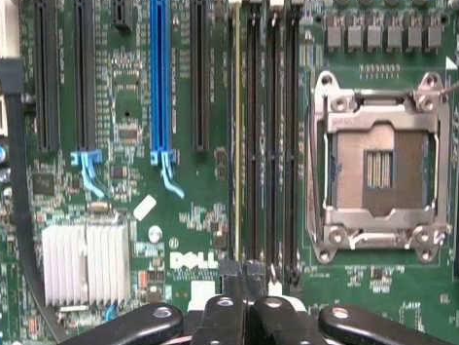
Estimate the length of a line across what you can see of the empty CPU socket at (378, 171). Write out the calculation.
True size ≈ 8.5 cm
Endpoints: (378, 90), (378, 248)
Apparent size = 248 − 90 = 158 px
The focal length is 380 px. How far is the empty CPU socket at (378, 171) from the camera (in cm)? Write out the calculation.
Distance from the camera = focal length × true size ÷ apparent size = 380 × 8.5 ÷ 158 = 20.4 cm
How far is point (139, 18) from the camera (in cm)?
20.6
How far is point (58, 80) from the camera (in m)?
0.208
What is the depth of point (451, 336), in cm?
21.5
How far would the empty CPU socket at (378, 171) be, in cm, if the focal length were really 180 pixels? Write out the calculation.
Distance from the camera = focal length × true size ÷ apparent size = 180 × 8.5 ÷ 158 = 9.7 cm
